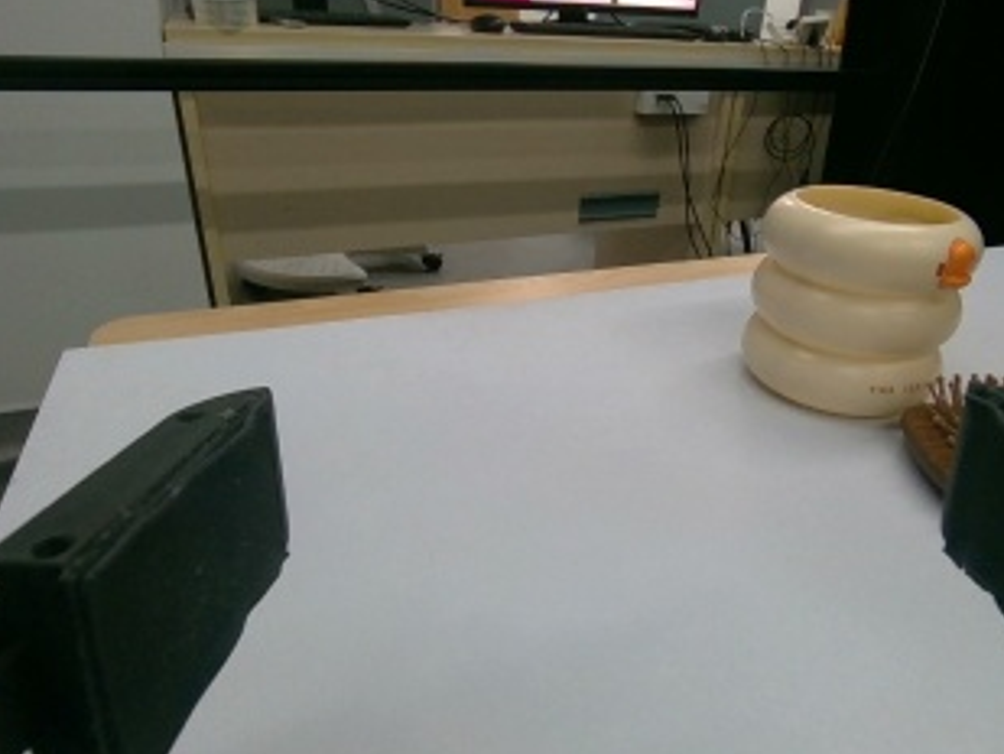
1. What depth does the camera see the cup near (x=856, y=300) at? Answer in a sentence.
The camera is separated from the cup near (x=856, y=300) by 32.7 centimetres.
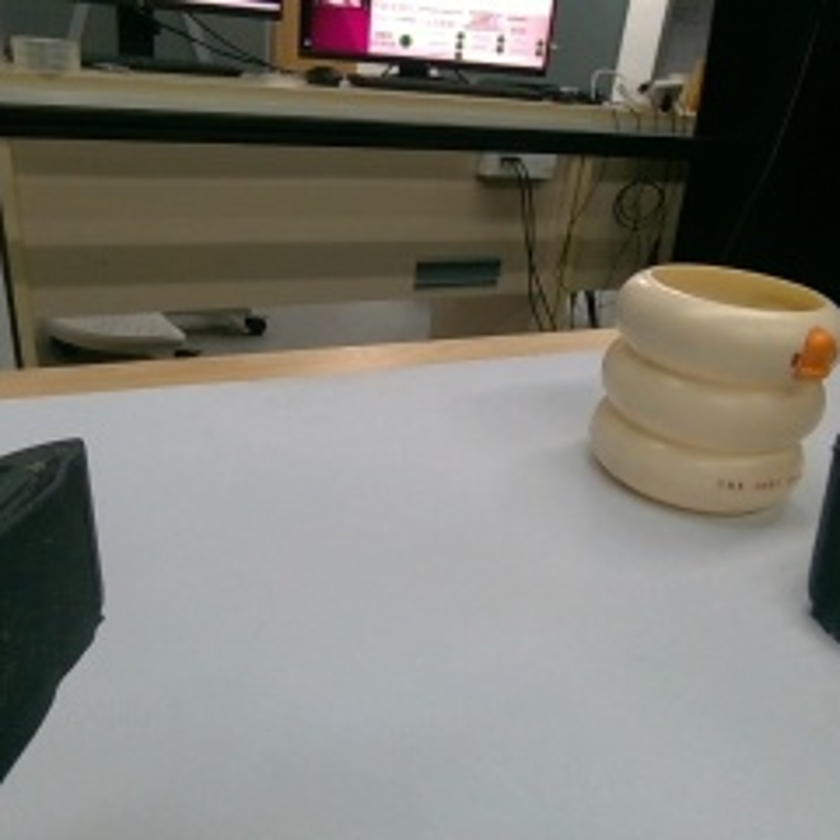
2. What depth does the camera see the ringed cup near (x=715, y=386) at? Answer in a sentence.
The camera is separated from the ringed cup near (x=715, y=386) by 33.3 centimetres.
